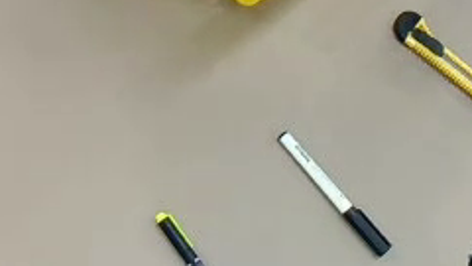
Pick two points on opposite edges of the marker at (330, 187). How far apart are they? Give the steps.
Physical span ≈ 13.5 cm
Opposite edges: (283, 133), (385, 251)
Span in pixels = √((385 − 283)² + (251 − 133)²) = 156 px
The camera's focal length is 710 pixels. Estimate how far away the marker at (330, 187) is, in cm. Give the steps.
Depth = focal length × physical span / span in pixels = 710 × 13.5 / 156 = 61.4 cm
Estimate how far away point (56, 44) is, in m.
0.625
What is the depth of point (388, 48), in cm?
68.6
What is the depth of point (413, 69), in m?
0.679
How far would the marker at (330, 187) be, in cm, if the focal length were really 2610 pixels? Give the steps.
Depth = focal length × physical span / span in pixels = 2610 × 13.5 / 156 = 225.9 cm
